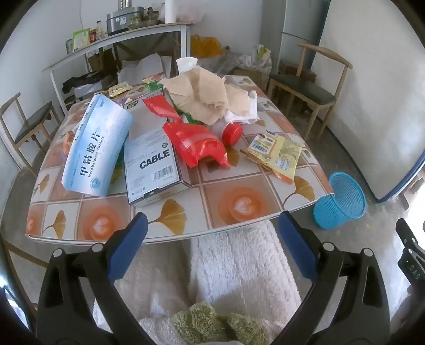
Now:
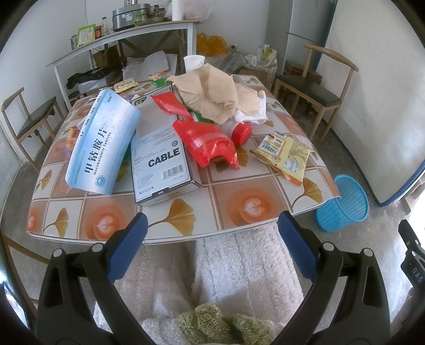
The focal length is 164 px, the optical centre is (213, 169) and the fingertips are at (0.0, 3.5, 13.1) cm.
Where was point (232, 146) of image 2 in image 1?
[221, 146]
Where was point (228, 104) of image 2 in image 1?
[218, 105]
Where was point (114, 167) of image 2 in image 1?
[108, 170]
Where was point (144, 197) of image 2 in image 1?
[137, 198]
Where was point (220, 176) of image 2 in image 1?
[211, 175]
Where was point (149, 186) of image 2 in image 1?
[141, 187]
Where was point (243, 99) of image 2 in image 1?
[233, 100]
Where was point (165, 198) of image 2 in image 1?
[157, 198]
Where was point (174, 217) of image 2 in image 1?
[166, 217]
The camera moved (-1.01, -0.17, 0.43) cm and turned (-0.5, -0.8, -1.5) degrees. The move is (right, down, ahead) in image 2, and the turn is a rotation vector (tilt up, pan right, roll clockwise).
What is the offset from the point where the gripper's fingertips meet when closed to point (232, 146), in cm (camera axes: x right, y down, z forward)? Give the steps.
Same point in image 1: (221, 146)
Lens distortion: small
Corrected for the turn = (221, 146) rotated by (0.5, 0.8, 1.5) degrees = (224, 145)
Disparity in x = 224 − 232 = -8 px, too small to triangulate
Depth by eye ≈ 20.8 cm
Right of the camera = (x − centre x) × depth ÷ focal length = (232 − 213) × 20.8 ÷ 164 = 2.4 cm
Down from the camera = (y − centre y) × depth ÷ focal length = (146 − 169) × 20.8 ÷ 164 = -2.9 cm
From the fingertips = (right, down, depth) − fingertips = (2.4, -2.9, 20.8) − (0.0, 3.5, 13.1) = (2.4, -6.4, 7.7) cm
If I closed now, would that point be between the fingertips? no
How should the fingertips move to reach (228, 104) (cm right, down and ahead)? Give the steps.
Same point in image 1: (218, 105)
Lens distortion: small
Corrected for the turn = (218, 105) rotated by (0.5, 0.8, 1.5) degrees = (222, 103)
Disparity in x = 222 − 228 = -6 px, too small to triangulate
Depth by eye ≈ 25.8 cm
Right of the camera ≈ 2.5 cm
Down from the camera ≈ -10.7 cm
From the fingertips = (right, down, depth) − fingertips = (2.5, -10.7, 25.8) − (0.0, 3.5, 13.1) = (2.5, -14.2, 12.7) cm
If I closed now, would that point be between the fingertips? no
